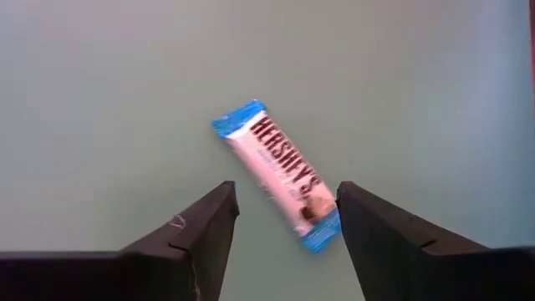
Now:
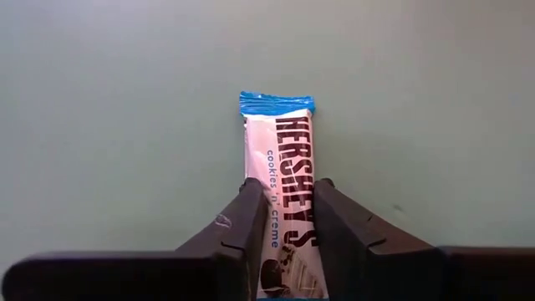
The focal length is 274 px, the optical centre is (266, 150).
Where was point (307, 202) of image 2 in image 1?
moved
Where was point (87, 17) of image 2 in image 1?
out of view
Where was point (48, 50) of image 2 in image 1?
out of view
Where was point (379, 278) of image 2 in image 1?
on the gripper
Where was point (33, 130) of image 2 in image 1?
out of view
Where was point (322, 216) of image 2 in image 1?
on the gripper
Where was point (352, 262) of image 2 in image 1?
on the gripper
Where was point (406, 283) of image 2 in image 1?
on the gripper
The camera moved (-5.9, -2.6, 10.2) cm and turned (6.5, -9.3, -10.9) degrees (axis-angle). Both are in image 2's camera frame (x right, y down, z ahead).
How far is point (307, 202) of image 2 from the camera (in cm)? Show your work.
Match in image 1: it moved, so can't triangulate
Estimated depth ≈ 9.5 cm
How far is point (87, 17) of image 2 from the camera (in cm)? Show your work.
Match in image 1: out of view, so can't triangulate
Estimated depth ≈ 12.5 cm
